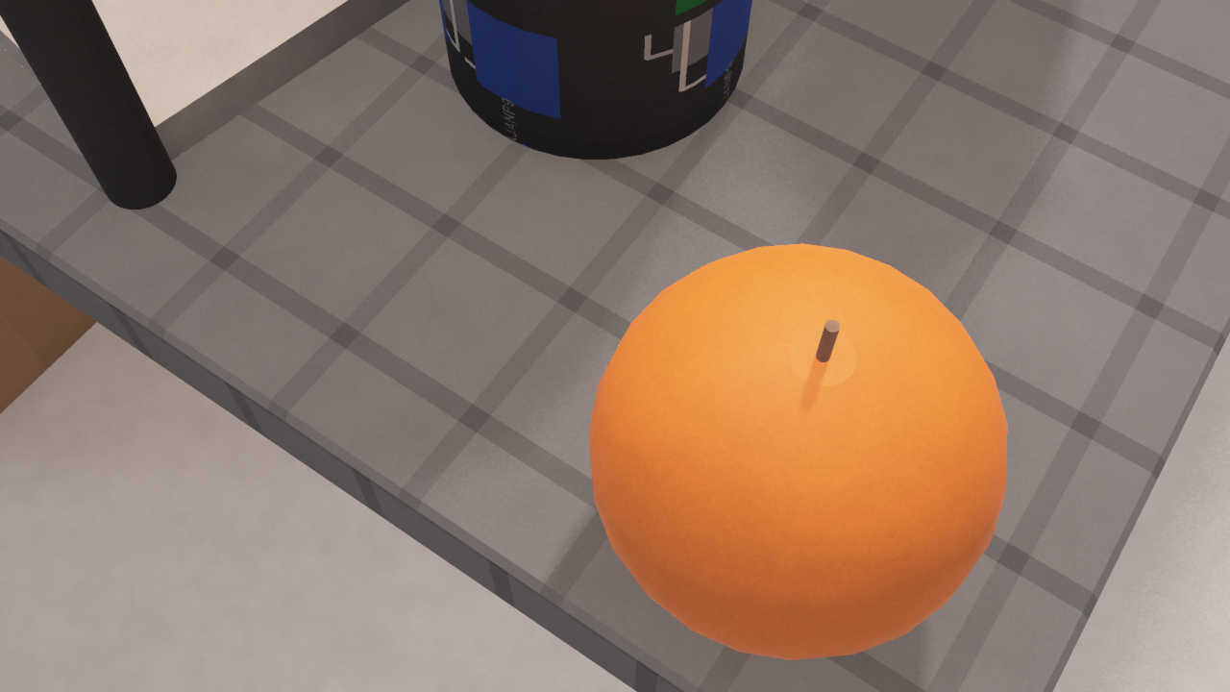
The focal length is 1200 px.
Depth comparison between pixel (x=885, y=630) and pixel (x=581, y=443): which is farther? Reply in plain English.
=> Pixel (x=581, y=443) is further.
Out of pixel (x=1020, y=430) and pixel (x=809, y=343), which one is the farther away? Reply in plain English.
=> That would be pixel (x=1020, y=430).
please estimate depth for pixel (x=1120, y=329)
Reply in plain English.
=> Estimated at 30cm.
